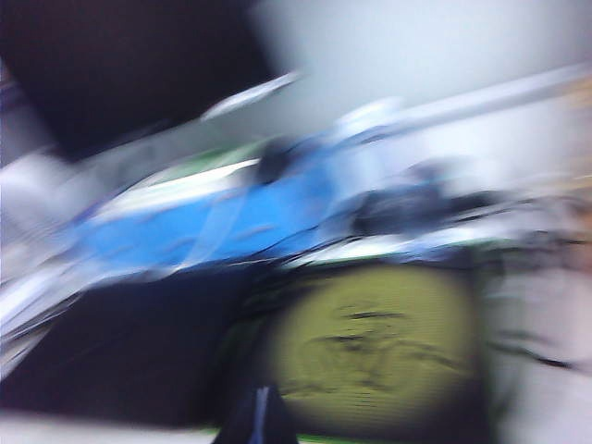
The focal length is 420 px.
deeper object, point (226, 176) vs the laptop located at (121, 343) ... point (226, 176)
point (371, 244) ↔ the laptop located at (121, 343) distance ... 13 inches
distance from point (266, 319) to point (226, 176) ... 9 inches
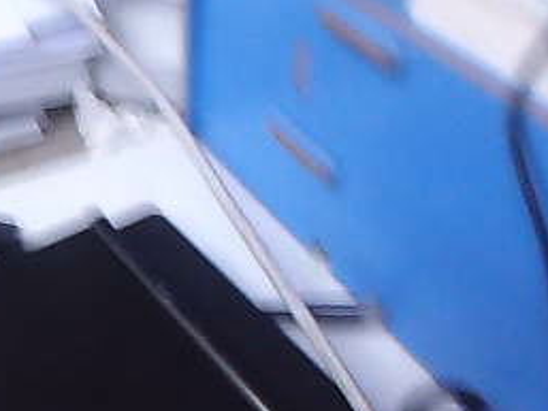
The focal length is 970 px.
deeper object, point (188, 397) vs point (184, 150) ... point (184, 150)
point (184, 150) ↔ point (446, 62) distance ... 7 inches
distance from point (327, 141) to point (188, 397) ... 4 inches
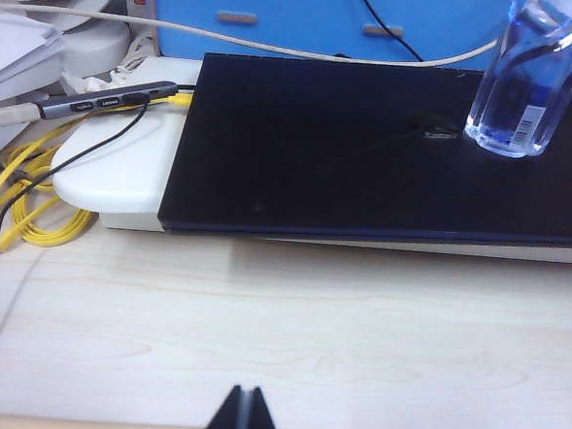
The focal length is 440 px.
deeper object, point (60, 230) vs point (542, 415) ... point (60, 230)
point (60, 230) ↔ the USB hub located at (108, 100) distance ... 4 inches
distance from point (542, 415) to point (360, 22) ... 15 inches
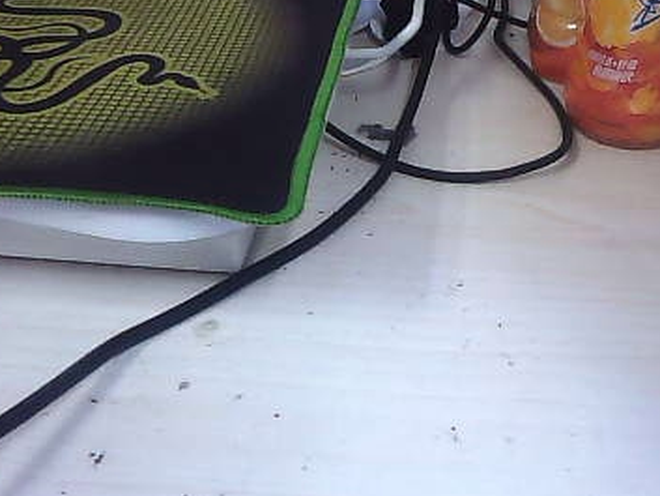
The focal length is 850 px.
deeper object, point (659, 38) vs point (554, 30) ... point (554, 30)
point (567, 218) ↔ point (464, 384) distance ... 5 inches
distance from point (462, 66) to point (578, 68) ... 3 inches
